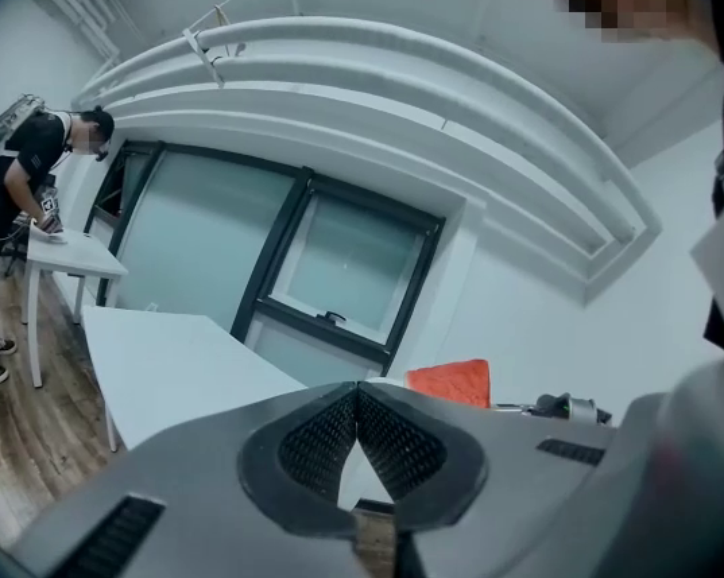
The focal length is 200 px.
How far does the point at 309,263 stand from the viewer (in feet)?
3.898

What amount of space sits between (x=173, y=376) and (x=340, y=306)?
881 mm

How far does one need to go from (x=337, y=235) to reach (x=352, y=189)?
29.5 centimetres

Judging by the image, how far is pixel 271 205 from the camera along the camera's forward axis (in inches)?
47.42

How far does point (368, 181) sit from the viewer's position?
107.1 centimetres

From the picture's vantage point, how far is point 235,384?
0.535 m

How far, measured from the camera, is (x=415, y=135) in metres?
0.864

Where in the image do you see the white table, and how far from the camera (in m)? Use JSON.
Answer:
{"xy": [175, 353], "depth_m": 0.495}

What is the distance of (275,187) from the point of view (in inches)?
47.72

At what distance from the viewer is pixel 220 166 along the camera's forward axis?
120.8cm

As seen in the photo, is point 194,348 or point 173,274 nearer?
point 194,348

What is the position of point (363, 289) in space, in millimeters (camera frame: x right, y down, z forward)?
(8, 0, 1191)

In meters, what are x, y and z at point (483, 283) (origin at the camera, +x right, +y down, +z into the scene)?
(0.581, -0.022, 0.901)

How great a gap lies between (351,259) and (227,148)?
4.120ft

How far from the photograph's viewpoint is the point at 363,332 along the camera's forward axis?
46.42 inches

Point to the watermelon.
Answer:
[448, 381]

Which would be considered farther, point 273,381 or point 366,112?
point 366,112

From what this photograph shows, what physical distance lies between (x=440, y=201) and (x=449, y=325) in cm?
64.6

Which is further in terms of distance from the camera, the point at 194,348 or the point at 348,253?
the point at 348,253
